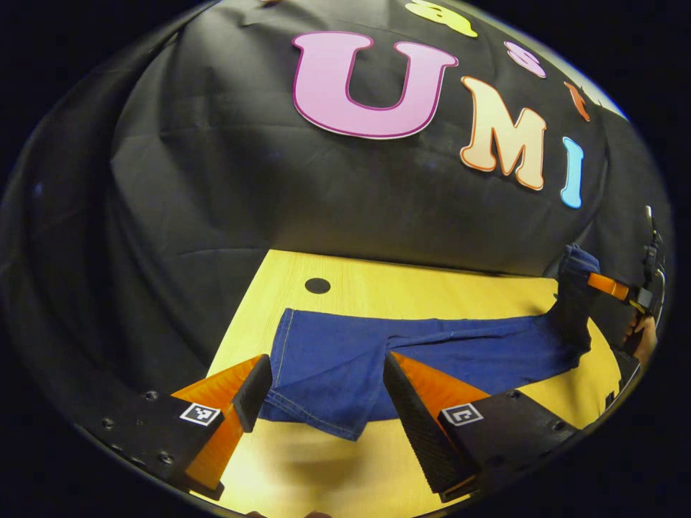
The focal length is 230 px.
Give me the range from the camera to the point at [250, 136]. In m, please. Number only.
0.388
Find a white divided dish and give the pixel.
White divided dish not visible.
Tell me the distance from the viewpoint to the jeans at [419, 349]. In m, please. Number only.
0.358
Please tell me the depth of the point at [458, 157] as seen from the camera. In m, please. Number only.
0.443
